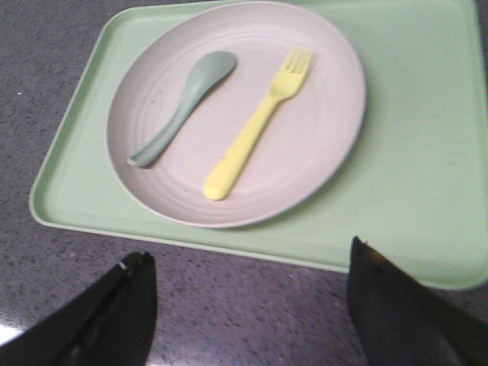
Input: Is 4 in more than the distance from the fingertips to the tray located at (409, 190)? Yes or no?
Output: No.
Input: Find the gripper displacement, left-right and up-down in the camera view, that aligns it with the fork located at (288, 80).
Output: Move the gripper 1.5 in right and 1.2 in up.
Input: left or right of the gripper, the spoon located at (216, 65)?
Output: Hmm, left.
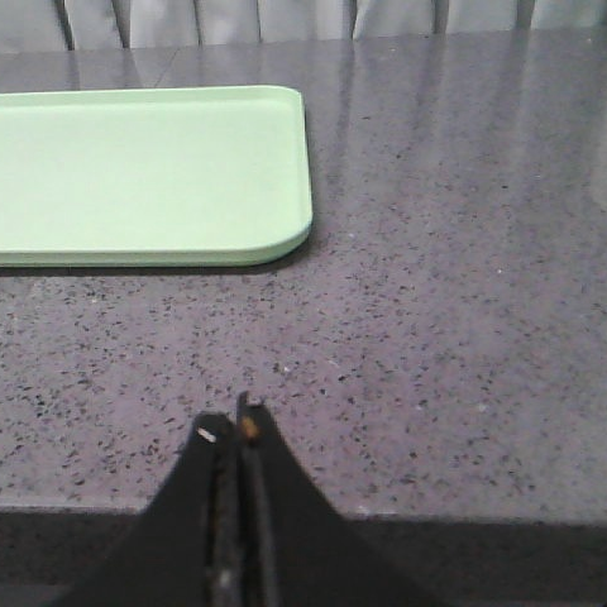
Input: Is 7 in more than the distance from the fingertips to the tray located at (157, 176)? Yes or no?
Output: No.
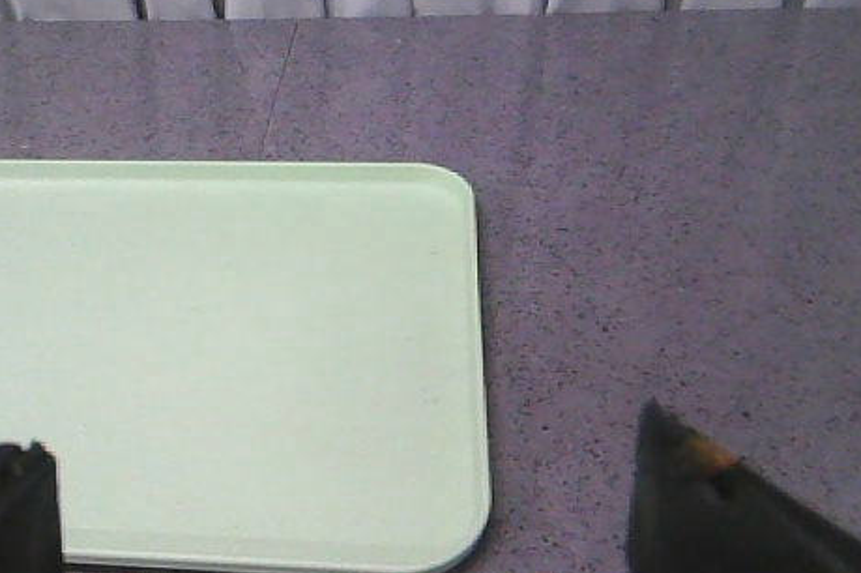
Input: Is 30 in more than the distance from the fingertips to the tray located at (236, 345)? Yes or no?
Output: Yes.
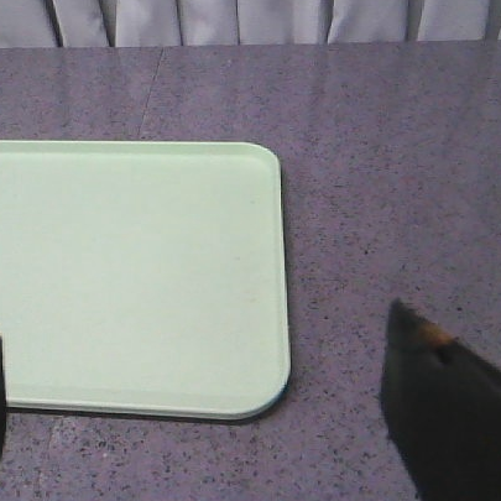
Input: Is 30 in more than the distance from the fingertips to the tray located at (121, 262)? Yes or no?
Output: Yes.
